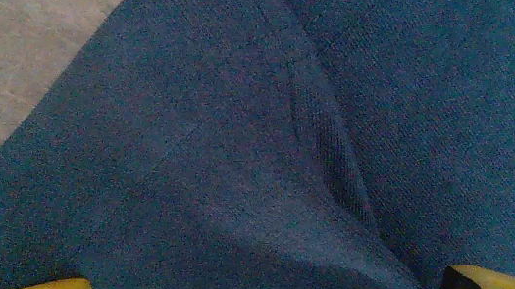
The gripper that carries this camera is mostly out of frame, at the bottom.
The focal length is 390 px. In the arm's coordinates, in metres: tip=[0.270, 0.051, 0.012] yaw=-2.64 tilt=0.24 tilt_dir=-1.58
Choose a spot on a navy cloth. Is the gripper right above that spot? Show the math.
Navy cloth: pixel (322, 114)
Spot straight below the gripper: (264, 286)
Offset right in the image ≈ 0.014 m
Offset up in the image ≈ 0.042 m
Image right, in the arm's axes = (cos(yaw), sin(yaw)) = (cos(-2.64), sin(-2.64)) = (-0.877, -0.481)
Image up, in the arm's axes = (-sin(yaw), cos(yaw)) = (0.481, -0.877)
Move = offset right × image right + offset up × image up = 0.014 × (-0.877, -0.481) + 0.042 × (0.481, -0.877) = (0.008, -0.044) m
Goal = tip + move = (0.270, 0.051) + (0.008, -0.044) = (0.278, 0.007) m
Length of the move = √(0.008² + (-0.044)²) = 0.045 m
Lined up (within 0.02 m)? 0.045 ≥ 0.02, so no
